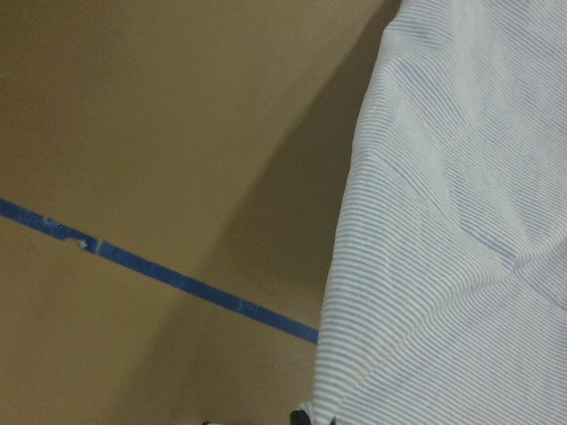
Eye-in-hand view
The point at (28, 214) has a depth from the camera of 25 cm.
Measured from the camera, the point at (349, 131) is 28 cm away.
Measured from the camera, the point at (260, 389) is 28 cm away.
